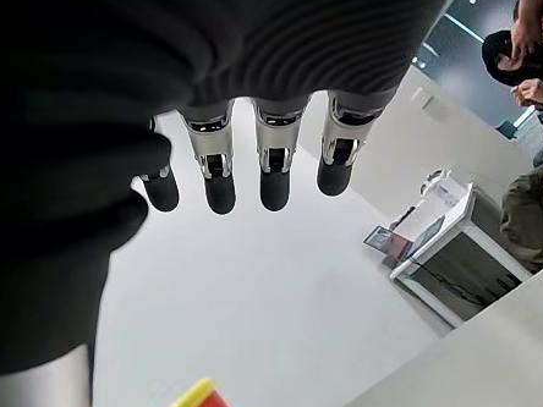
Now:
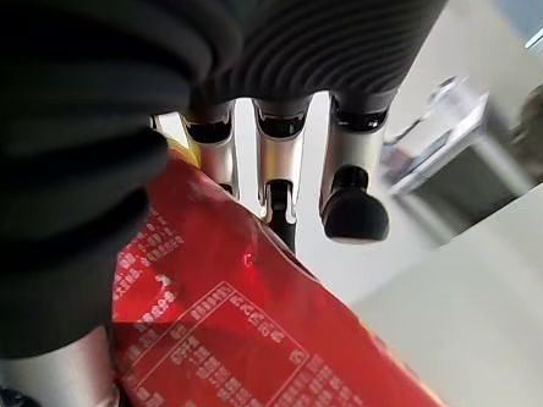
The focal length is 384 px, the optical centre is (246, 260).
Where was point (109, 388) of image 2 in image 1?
on the gripper
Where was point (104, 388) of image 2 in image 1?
on the gripper
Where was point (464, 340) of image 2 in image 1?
out of view
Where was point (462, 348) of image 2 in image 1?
out of view
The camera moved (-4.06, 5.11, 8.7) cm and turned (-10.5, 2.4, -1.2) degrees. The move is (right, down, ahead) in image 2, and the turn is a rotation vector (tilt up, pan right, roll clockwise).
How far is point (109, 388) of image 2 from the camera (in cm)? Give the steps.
Same point in image 1: it moves with the camera, so can't triangulate
Depth: about 7.8 cm
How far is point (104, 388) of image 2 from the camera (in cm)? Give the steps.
Same point in image 1: it moves with the camera, so can't triangulate
Depth: about 7.5 cm
